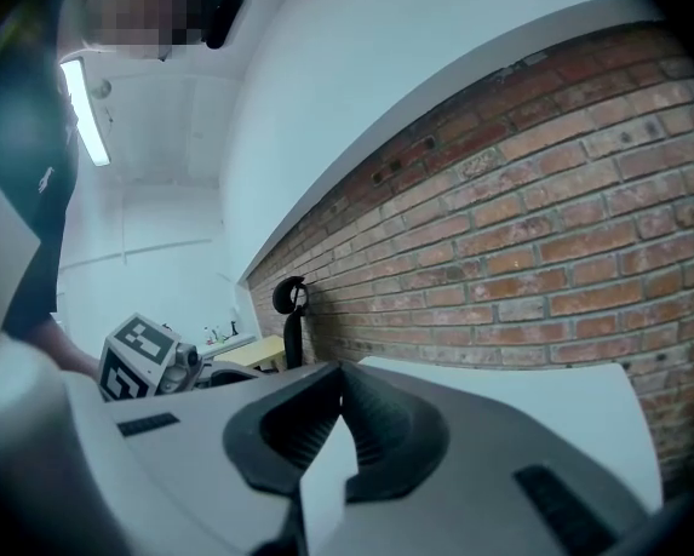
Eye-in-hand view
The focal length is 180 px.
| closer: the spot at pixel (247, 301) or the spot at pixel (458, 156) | the spot at pixel (458, 156) |
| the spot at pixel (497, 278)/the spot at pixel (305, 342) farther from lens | the spot at pixel (305, 342) |
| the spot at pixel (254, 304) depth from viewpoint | 2.036 meters |
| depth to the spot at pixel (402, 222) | 0.501 meters |
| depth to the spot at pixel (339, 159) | 0.467 meters |
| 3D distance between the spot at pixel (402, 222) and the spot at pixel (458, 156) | 0.226 meters |
